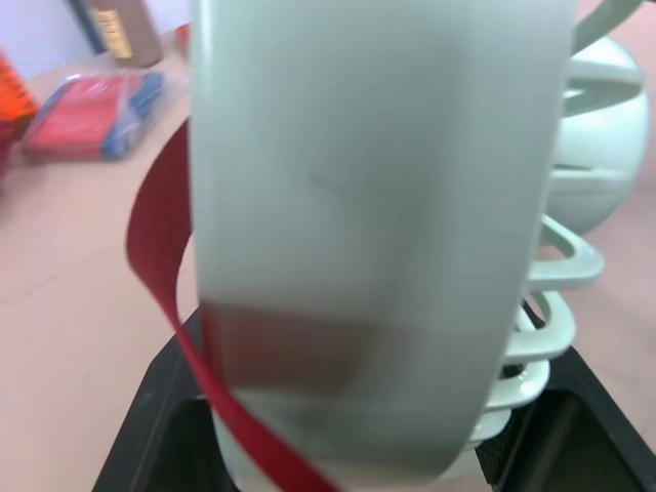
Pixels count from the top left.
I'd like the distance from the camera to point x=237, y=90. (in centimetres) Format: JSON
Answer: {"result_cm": 5.0}
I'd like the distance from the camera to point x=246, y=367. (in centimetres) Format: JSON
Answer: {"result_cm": 6.4}
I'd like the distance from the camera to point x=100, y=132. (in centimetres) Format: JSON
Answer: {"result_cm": 40.8}
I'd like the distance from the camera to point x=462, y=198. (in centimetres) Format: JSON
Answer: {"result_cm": 5.4}
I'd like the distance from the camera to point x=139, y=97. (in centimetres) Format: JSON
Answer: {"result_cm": 44.6}
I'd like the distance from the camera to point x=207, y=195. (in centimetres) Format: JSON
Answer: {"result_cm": 5.5}
